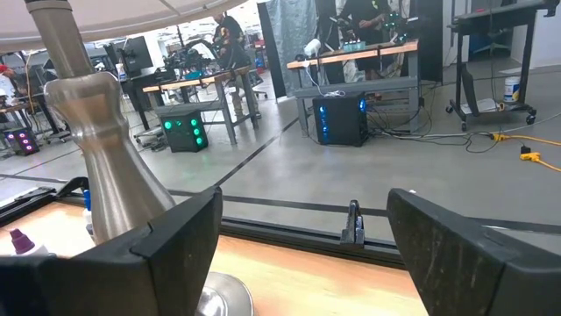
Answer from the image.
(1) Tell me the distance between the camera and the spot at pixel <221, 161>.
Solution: 2.52 meters
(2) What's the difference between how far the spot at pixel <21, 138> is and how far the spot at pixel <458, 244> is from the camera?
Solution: 3.66 meters
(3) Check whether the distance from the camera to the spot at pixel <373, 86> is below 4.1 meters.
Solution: Yep
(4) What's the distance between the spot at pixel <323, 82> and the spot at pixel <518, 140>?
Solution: 1.56 meters
